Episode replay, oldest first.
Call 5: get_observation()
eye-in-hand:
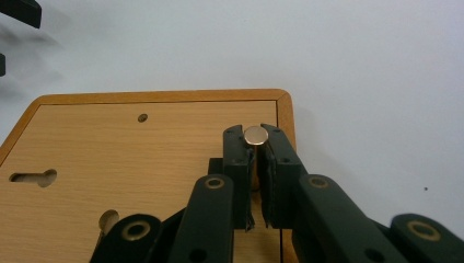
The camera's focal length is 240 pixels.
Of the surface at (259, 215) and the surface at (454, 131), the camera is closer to the surface at (259, 215).
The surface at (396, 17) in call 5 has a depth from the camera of 21 cm.
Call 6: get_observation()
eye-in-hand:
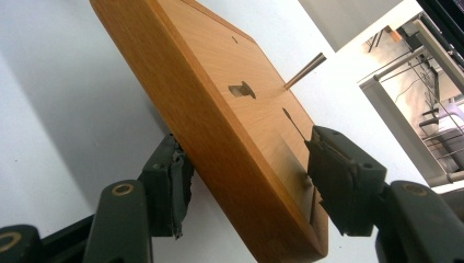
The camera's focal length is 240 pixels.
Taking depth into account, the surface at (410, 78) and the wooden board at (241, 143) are 482 cm apart.
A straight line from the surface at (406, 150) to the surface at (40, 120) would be 181 cm long.
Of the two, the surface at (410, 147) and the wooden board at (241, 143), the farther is the surface at (410, 147).
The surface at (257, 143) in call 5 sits 9 cm from the camera.
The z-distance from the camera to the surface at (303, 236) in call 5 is 7 cm.
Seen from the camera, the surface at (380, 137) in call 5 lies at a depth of 15 cm.
